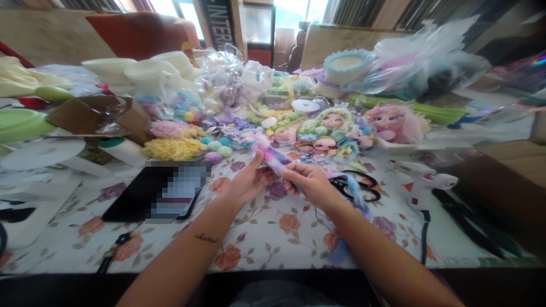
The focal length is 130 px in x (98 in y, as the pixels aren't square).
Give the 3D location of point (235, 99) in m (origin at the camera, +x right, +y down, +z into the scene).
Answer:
(-0.146, -0.266, 0.489)

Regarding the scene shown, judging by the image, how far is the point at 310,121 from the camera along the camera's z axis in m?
0.384

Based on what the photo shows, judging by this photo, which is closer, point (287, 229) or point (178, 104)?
point (287, 229)

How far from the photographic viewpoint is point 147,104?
33.9cm

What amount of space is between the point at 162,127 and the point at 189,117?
8.0 centimetres

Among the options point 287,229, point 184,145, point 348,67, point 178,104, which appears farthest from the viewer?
point 348,67

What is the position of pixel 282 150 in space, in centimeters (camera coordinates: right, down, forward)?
(2.0, -1.7, 39.0)

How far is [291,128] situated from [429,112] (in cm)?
41.5

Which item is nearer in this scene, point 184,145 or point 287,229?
point 287,229

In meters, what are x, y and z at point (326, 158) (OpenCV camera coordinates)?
(0.139, 0.013, 0.362)

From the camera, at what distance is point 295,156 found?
37.8 cm

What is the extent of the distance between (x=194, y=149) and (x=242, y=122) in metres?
0.176

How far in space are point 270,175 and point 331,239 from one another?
7.28 inches

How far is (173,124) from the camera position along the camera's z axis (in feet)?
1.041

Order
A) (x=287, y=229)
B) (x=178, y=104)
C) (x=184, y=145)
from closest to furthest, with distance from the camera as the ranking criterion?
(x=287, y=229) < (x=184, y=145) < (x=178, y=104)

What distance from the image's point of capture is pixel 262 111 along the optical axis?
0.425 meters

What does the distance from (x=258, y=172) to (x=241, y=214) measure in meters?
0.111

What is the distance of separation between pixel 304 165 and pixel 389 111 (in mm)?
314

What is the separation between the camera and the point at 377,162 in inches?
15.44

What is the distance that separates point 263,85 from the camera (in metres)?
0.453

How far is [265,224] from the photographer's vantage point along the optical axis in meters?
0.248

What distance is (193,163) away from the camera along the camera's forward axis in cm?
39.8

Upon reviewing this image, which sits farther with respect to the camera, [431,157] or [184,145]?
[431,157]
